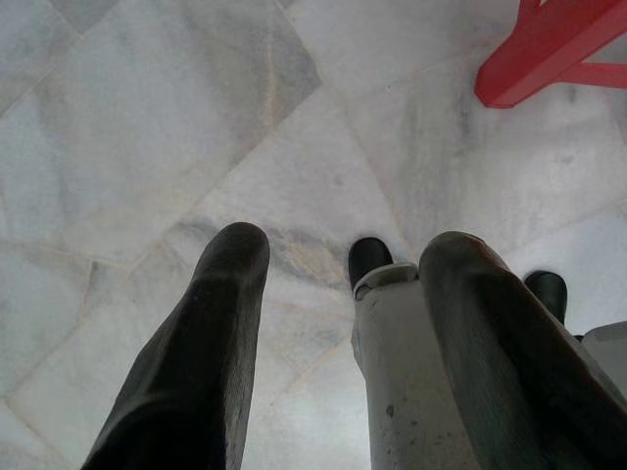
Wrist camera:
Camera-to-marble floor at (197,117) range?
A) 640 millimeters
B) 356 millimeters
C) 198 millimeters
Answer: A)
Find the distance between pixel (167,43) and the camera.
A) 1227 millimeters
B) 623 millimeters
C) 2414 millimeters
D) 4749 millimeters
Answer: B)
the depth at pixel (287,446)?
A) 1276 millimeters
B) 1802 millimeters
C) 903 millimeters
D) 640 millimeters
Answer: D)
Depth of pixel (50,250) from the viewer?
A) 303 millimeters
B) 653 millimeters
C) 65 millimeters
D) 141 millimeters
Answer: B)
camera to pixel (439,140) distance pls
A) 1064 millimeters
B) 1868 millimeters
C) 607 millimeters
D) 3278 millimeters
Answer: C)
